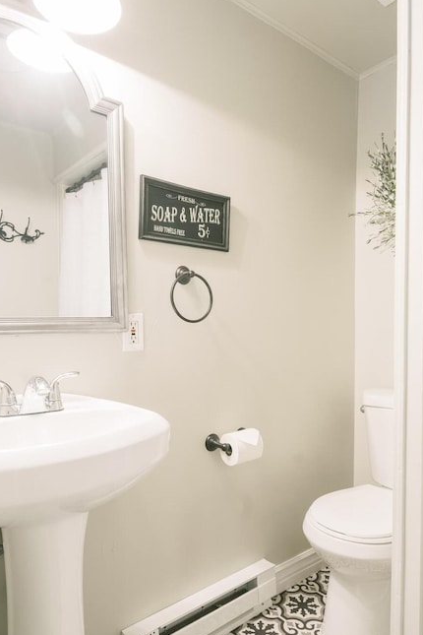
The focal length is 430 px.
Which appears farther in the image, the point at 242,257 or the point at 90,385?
the point at 242,257

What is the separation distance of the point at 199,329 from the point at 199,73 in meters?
0.94

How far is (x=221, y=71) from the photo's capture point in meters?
1.69

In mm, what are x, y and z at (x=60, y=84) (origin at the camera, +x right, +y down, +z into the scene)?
(-441, -679, 1308)

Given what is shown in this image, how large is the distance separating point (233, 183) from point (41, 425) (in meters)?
1.14

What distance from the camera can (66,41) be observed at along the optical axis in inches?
51.4

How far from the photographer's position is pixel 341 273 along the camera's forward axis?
2.16 m

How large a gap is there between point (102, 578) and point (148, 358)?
72cm

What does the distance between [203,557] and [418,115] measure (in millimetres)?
1584

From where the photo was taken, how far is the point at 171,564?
1500mm

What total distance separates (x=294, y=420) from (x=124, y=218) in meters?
1.15

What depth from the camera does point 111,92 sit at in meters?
1.40

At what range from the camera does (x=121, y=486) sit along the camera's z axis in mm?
858

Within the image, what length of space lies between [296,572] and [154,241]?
5.19ft

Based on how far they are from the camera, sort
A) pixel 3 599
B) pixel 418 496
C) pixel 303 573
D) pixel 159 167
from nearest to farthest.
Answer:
1. pixel 418 496
2. pixel 3 599
3. pixel 159 167
4. pixel 303 573

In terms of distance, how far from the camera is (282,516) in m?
1.87

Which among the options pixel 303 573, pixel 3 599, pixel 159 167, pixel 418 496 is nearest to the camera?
pixel 418 496

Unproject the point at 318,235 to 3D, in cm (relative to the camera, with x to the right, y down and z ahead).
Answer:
(51, -38, 204)

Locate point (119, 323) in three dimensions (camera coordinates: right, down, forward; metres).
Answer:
(-0.29, 0.02, 1.38)

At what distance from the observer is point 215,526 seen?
1.63 metres

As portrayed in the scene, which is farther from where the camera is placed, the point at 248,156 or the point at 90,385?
the point at 248,156

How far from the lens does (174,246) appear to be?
1541 millimetres

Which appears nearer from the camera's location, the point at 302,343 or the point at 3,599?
the point at 3,599
